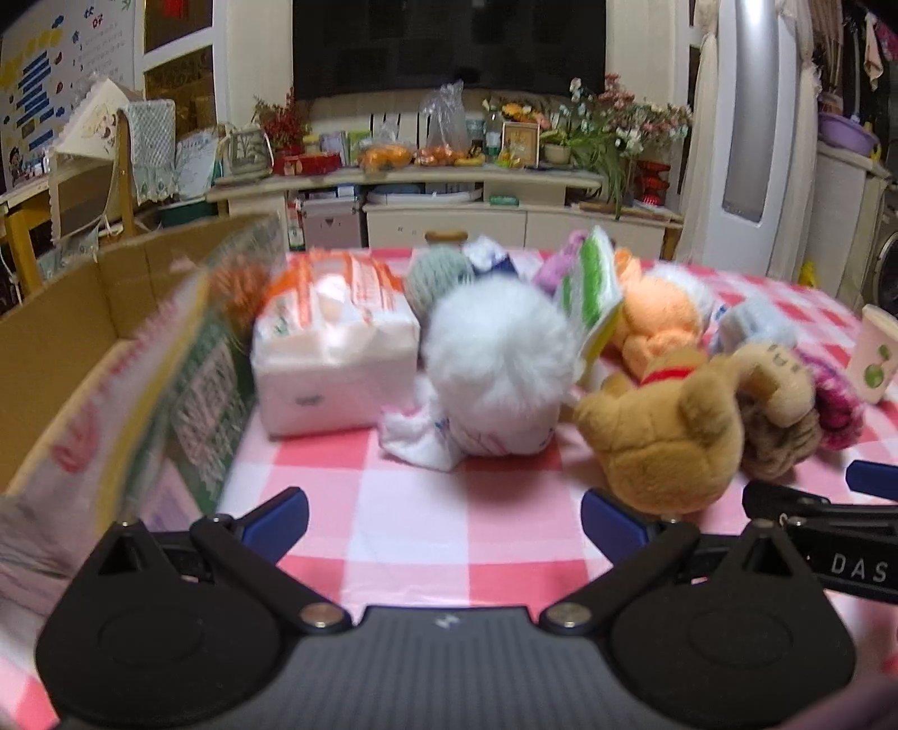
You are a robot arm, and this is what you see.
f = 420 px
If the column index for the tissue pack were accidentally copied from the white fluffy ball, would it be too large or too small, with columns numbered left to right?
too large
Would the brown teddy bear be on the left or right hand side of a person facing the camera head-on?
left
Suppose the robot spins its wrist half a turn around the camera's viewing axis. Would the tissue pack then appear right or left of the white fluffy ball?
right
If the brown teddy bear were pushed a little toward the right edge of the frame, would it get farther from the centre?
yes
